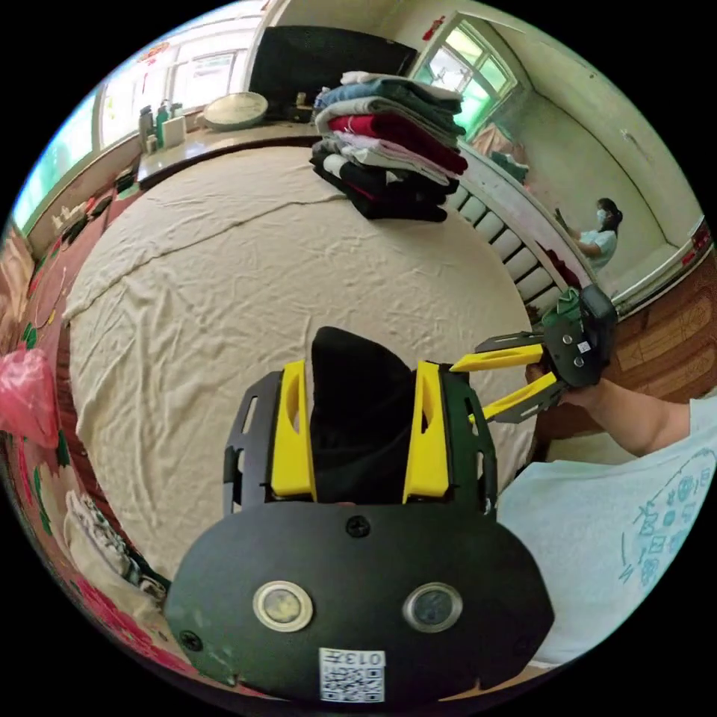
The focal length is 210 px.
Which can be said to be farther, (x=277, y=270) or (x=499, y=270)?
(x=499, y=270)

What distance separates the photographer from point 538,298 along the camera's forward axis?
960mm

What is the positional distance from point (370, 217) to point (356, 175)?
0.122 meters

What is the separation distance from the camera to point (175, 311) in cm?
27.3

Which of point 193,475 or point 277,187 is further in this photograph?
point 277,187

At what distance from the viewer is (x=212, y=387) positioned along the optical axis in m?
0.264

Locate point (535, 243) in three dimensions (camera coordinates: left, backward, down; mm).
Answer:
(-952, -800, -661)

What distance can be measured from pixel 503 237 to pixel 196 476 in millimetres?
1543

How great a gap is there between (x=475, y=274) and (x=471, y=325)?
0.226 metres

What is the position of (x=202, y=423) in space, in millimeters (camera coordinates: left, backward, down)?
(227, -243, 84)

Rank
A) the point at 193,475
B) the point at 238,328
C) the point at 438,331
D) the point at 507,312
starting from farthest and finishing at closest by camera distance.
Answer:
the point at 507,312, the point at 438,331, the point at 238,328, the point at 193,475

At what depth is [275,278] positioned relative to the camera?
13.91 inches

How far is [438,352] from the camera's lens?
409 mm

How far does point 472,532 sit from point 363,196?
2.133 ft

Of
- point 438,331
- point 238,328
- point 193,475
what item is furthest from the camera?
point 438,331

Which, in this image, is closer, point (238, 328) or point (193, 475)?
point (193, 475)

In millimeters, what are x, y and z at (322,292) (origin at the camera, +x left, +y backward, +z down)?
(73, -374, -135)

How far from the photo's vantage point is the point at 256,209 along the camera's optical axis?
1.302 feet

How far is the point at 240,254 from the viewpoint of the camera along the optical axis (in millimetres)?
346

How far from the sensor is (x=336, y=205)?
484 mm

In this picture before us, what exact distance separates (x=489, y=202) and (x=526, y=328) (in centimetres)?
83.7

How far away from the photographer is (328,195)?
1.604 feet

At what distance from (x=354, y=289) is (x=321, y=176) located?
1.612 ft
